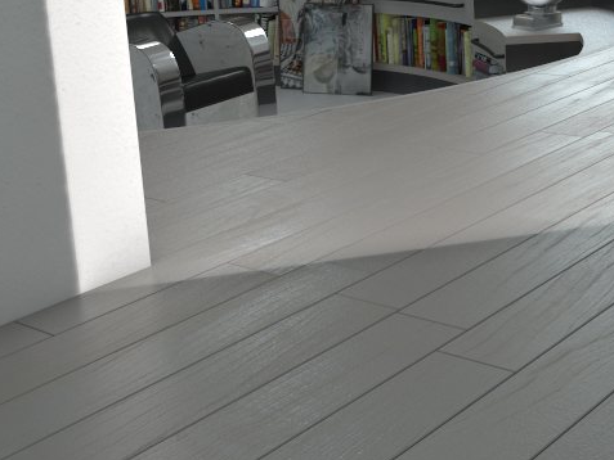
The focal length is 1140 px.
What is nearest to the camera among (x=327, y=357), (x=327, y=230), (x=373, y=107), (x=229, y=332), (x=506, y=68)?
(x=327, y=357)

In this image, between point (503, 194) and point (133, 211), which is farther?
point (503, 194)

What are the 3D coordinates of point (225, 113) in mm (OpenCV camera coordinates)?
(-384, -551, 5372)

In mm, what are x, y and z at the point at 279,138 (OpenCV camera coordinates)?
(-70, -237, 2931)

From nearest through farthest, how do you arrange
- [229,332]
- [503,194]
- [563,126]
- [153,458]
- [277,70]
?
[153,458]
[229,332]
[503,194]
[563,126]
[277,70]

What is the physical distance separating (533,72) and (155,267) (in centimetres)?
186

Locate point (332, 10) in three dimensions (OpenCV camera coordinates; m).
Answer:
(0.16, -1.33, 6.83)

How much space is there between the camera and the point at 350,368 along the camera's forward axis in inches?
63.1

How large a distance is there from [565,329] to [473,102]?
159cm

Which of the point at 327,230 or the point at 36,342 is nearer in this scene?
the point at 36,342

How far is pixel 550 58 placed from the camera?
210 inches

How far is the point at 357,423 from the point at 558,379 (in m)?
0.28

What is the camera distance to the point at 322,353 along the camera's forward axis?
5.43 ft

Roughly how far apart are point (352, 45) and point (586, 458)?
18.5 feet

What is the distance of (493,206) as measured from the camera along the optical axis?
7.40 ft

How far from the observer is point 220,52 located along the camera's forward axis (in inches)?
220

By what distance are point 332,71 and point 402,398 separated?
5519 millimetres

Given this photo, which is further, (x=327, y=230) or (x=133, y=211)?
(x=327, y=230)

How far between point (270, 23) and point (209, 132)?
14.0 ft

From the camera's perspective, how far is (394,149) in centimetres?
274

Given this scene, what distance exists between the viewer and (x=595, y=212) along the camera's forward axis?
2.17 metres

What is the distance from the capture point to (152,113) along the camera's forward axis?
505 centimetres

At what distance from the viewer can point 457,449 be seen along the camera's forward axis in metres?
1.37
